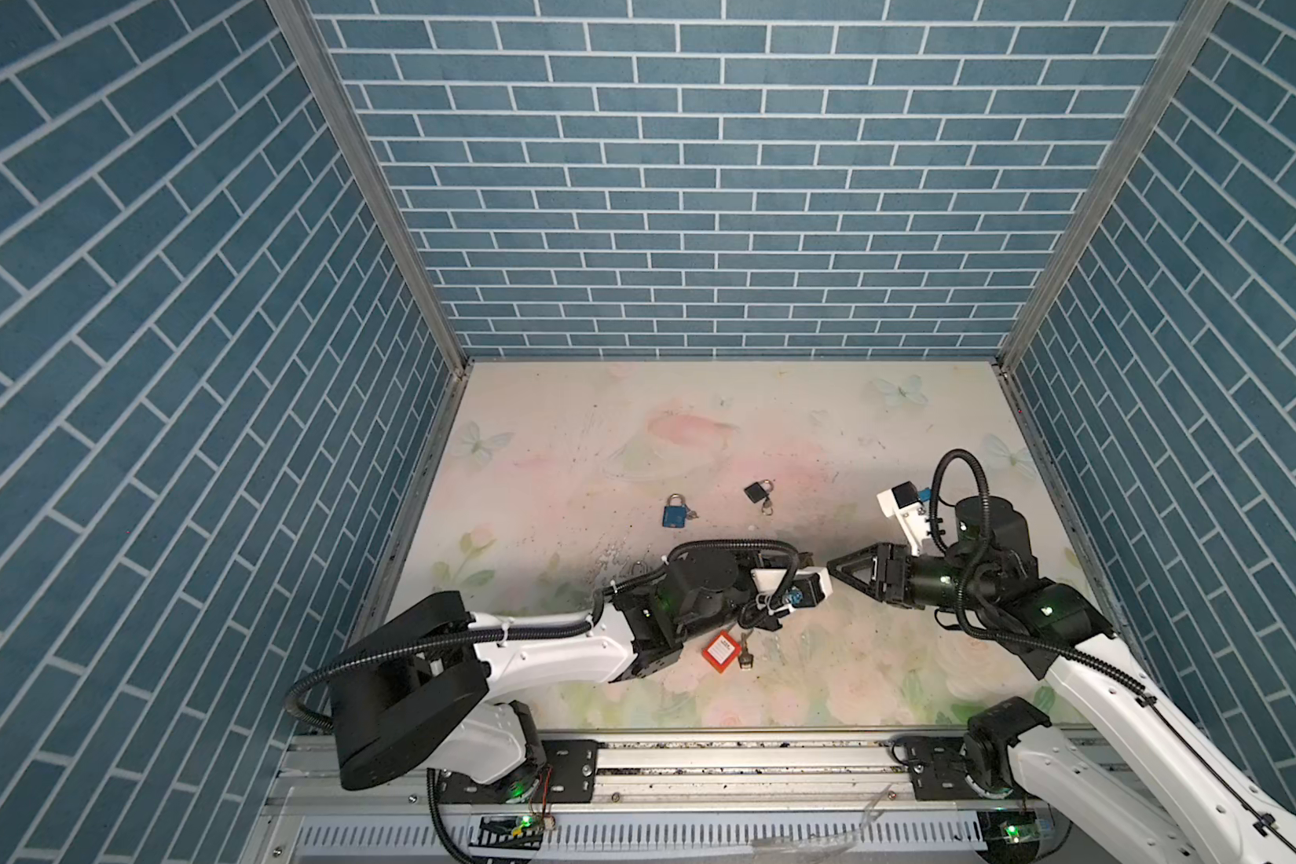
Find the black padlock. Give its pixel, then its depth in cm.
(756, 492), 101.9 cm
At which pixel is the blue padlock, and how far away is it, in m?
(674, 514), 0.986 m
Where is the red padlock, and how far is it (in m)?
(722, 651), 0.838 m
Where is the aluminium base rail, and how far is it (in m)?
(876, 802), 0.732 m
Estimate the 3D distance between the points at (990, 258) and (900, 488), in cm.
60.3
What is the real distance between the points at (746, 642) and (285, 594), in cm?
63.1
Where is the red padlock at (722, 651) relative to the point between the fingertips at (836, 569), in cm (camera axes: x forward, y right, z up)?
10.0, -14.4, -14.7
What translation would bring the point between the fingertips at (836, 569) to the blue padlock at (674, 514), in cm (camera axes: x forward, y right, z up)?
24.8, -22.3, 2.7
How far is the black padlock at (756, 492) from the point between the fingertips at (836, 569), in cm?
29.8
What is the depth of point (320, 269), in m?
0.836
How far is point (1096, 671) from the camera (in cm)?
50.4
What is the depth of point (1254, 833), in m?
0.414
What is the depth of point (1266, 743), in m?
0.704
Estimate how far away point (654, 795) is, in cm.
74.2
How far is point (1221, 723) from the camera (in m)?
0.760
